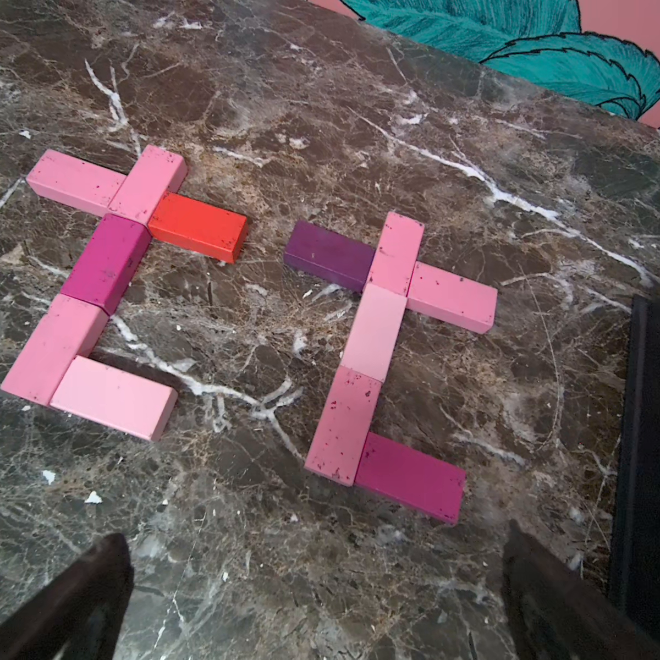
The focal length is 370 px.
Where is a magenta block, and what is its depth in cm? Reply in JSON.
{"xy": [401, 473], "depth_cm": 21.2}
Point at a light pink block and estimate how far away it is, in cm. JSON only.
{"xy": [335, 452], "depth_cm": 21.2}
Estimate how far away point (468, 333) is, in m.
0.263
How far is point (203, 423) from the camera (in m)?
0.223
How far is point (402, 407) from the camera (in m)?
0.240
